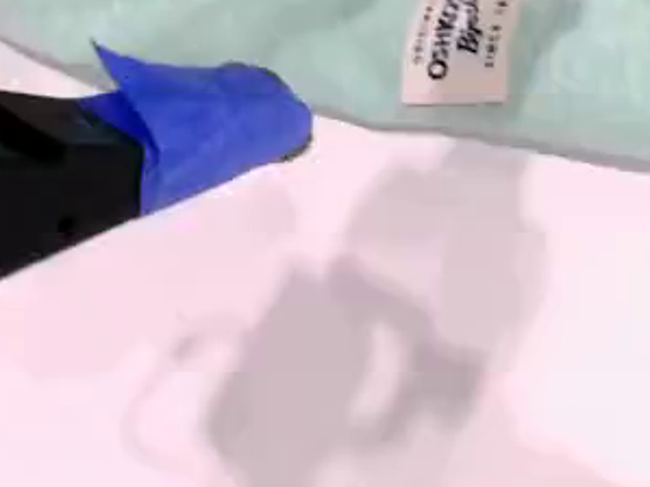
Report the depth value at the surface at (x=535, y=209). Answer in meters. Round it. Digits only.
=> 0.14
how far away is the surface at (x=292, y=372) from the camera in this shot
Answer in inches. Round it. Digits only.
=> 7
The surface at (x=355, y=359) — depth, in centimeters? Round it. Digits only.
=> 17
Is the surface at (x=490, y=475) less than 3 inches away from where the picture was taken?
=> no
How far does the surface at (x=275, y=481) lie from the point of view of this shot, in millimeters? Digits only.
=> 181
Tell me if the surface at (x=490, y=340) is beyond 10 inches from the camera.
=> no
